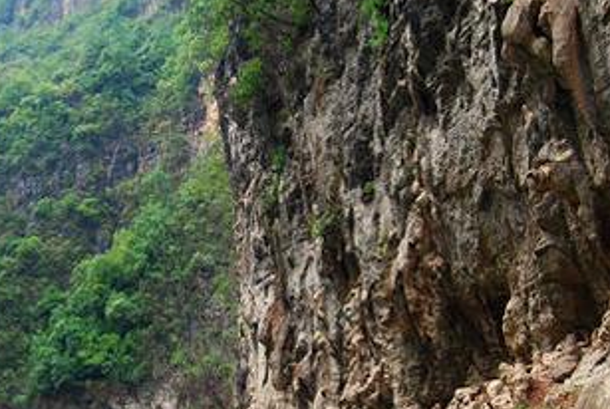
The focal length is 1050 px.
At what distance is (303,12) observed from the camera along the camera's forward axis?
3496cm

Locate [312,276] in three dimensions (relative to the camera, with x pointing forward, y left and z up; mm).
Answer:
(34656, -239, -2393)

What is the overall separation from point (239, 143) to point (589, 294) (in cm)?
2561

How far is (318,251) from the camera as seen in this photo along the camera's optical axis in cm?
3374

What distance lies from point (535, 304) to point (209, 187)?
47.1m

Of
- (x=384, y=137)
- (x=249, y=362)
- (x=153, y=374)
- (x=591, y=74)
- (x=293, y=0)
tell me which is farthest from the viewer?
(x=153, y=374)

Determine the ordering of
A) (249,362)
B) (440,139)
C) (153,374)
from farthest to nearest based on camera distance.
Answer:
(153,374), (249,362), (440,139)

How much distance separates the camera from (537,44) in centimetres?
1888

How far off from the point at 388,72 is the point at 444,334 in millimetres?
6871

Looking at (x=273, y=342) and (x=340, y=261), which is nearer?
(x=340, y=261)

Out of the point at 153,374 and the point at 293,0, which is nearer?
the point at 293,0

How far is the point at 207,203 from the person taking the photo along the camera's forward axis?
2824 inches

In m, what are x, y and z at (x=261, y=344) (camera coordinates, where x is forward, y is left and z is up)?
(40.47, 1.70, -5.42)

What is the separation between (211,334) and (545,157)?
49934 millimetres

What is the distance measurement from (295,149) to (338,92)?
4081 millimetres

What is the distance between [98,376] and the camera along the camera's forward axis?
69.6m

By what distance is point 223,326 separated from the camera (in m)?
66.6

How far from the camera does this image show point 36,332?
251 ft

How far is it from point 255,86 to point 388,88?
12.0m

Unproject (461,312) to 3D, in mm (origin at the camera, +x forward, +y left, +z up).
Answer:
(24112, -3516, -2464)

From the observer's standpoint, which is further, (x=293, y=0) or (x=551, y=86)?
(x=293, y=0)

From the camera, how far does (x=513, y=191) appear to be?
21.0 m

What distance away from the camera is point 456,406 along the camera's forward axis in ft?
76.7
